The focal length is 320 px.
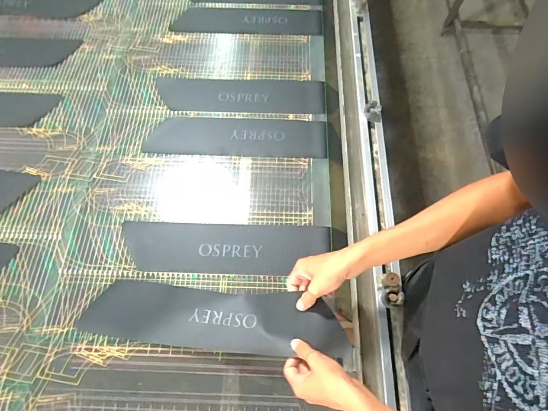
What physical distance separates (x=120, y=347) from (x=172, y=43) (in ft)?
2.471

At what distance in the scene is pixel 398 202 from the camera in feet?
4.912

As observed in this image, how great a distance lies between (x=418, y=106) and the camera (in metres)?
1.867

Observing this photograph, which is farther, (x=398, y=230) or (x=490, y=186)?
(x=398, y=230)

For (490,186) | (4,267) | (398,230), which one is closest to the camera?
(490,186)

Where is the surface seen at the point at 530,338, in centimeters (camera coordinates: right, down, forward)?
(21.3, 11.1, 27.0)

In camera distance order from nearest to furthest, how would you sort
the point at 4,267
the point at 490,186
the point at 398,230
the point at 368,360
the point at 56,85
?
1. the point at 490,186
2. the point at 398,230
3. the point at 368,360
4. the point at 4,267
5. the point at 56,85

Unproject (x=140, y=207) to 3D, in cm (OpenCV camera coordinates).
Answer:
(-28.4, 0.5, 69.3)

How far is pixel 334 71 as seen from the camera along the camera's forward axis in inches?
32.98

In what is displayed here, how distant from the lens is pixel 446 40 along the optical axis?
6.894ft

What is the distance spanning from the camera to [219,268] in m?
0.643

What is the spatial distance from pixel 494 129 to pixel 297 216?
39.4cm

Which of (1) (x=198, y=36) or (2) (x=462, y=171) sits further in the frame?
(2) (x=462, y=171)

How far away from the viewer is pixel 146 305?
60.6cm

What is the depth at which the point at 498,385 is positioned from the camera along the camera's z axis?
0.293m

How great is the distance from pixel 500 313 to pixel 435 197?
1711 millimetres

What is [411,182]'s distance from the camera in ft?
5.973

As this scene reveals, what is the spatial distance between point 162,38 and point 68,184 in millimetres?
466

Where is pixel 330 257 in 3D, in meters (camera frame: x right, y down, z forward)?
(0.086, 0.079, 0.496)

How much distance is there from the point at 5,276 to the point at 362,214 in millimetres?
730

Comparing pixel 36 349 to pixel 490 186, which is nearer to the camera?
pixel 490 186

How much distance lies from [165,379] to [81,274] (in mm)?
262

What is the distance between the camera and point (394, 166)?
1771 mm
